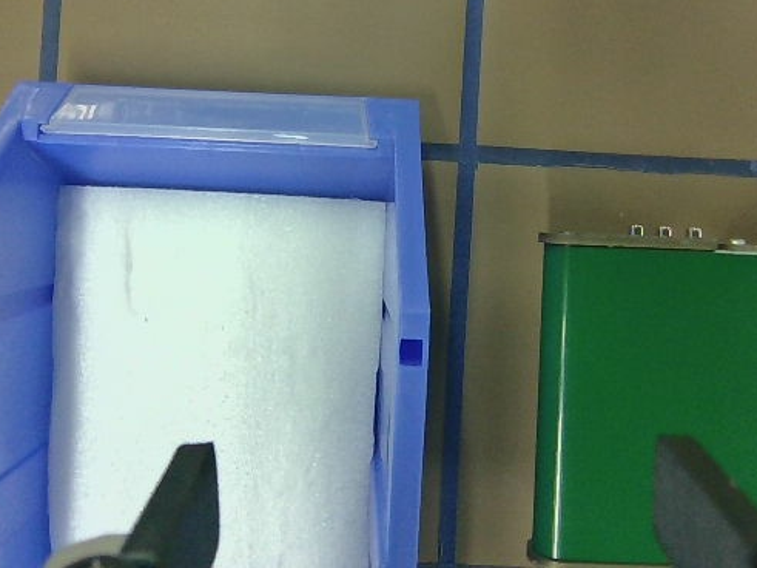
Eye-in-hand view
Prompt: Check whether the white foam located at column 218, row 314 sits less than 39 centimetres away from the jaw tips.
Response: yes

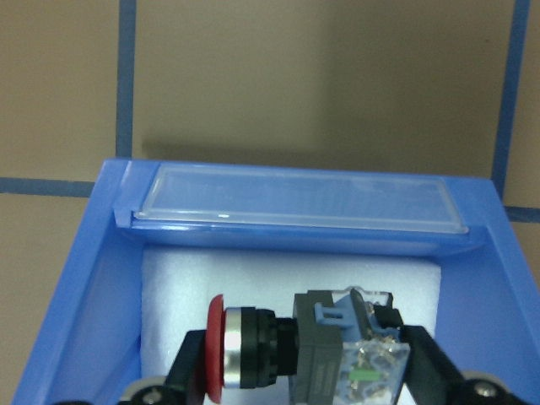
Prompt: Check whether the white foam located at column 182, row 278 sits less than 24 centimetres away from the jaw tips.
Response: yes

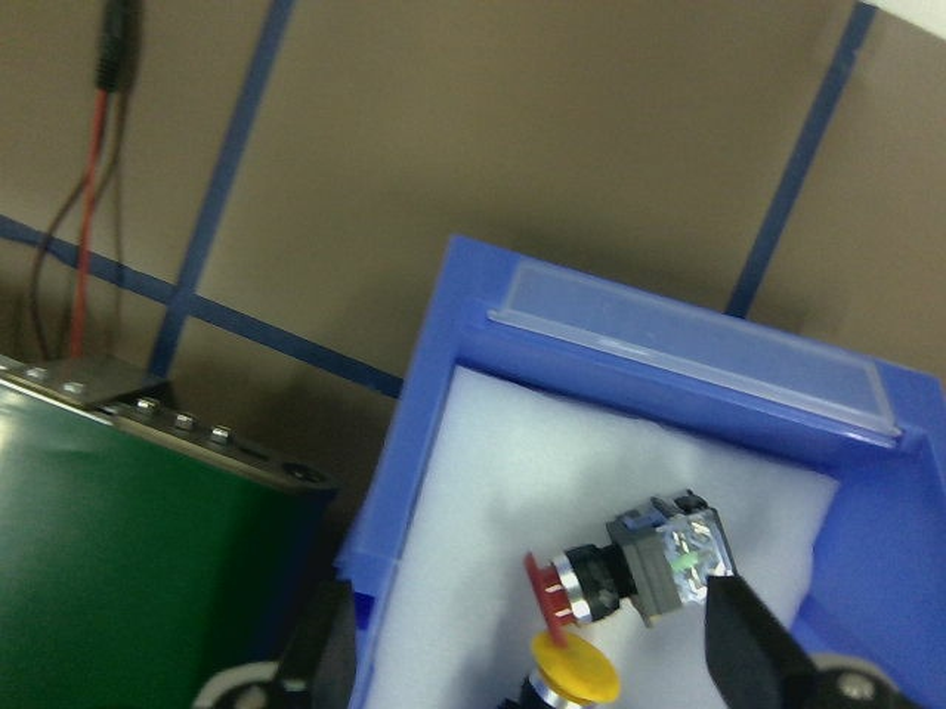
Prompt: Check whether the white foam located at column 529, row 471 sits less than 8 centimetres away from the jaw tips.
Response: no

